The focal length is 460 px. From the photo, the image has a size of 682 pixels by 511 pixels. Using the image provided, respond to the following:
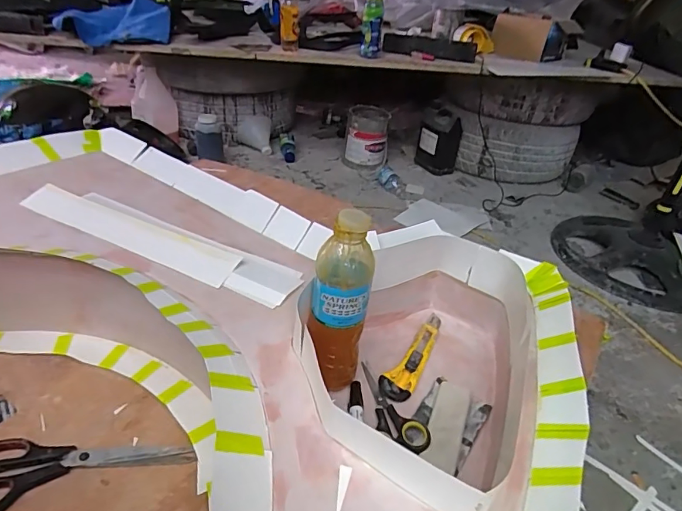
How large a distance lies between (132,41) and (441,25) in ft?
3.469

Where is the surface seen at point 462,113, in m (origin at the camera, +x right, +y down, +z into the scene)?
(0.482, -0.562, 1.837)

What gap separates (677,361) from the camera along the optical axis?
1089 millimetres

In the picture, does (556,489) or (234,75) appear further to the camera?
(234,75)

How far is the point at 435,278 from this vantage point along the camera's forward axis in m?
0.656

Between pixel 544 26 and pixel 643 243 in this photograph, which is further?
pixel 544 26

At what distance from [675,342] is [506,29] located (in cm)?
120.6

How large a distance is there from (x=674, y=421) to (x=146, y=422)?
99.4 cm

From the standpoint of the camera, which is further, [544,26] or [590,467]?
[544,26]

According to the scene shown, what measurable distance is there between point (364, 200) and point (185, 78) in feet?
2.647

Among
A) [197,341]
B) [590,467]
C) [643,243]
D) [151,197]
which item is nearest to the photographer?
[197,341]

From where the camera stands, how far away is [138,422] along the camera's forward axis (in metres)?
0.540

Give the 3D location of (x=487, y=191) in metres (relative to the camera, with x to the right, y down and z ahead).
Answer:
(0.582, -0.253, 1.844)

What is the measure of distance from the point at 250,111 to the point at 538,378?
1716 millimetres

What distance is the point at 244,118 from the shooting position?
1931 millimetres

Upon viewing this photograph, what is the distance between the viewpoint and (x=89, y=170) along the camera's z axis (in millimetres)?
758

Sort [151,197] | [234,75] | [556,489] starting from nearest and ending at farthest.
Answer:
1. [556,489]
2. [151,197]
3. [234,75]

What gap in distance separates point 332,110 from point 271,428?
6.976 ft

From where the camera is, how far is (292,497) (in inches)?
13.73

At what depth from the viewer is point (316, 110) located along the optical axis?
7.770ft

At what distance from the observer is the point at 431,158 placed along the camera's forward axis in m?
1.888

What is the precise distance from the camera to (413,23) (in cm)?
195.5

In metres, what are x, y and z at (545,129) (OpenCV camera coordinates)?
(0.809, -0.499, 1.841)
